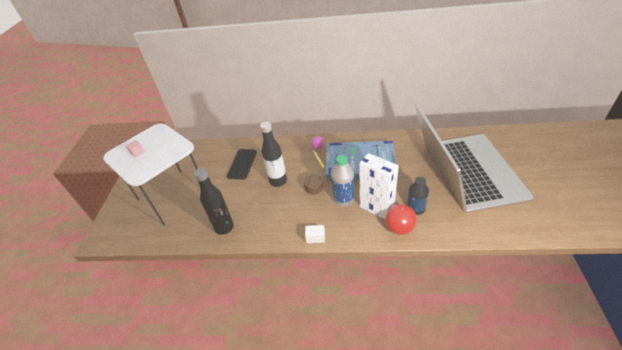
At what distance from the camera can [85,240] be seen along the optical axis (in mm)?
1117

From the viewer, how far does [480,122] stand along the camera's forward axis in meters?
1.680

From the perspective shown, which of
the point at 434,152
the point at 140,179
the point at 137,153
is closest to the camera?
the point at 140,179

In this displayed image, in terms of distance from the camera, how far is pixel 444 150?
0.971 metres

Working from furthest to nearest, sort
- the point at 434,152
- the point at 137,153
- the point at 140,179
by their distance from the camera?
the point at 434,152, the point at 137,153, the point at 140,179

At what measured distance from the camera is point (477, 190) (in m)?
1.089

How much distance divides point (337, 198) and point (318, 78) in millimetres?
666

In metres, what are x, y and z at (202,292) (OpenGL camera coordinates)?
(-0.573, -0.617, -1.934)

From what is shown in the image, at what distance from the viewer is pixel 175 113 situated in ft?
5.640

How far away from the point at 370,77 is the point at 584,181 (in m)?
0.840

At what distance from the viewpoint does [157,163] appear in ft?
3.373

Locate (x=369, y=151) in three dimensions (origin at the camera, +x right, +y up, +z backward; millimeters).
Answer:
(197, 80, -1230)

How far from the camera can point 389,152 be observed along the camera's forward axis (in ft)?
3.989

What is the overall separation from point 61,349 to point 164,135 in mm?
1410

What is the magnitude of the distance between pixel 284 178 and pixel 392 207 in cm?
36.7

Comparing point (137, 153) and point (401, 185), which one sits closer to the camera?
point (137, 153)

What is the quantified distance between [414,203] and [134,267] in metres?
1.725

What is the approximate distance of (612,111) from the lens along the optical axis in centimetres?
191.2

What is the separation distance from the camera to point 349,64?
1502 millimetres

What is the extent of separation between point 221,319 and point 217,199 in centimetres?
107.0

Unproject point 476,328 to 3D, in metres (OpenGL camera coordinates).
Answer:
(0.754, -0.700, -1.669)

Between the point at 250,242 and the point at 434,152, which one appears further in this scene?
the point at 434,152
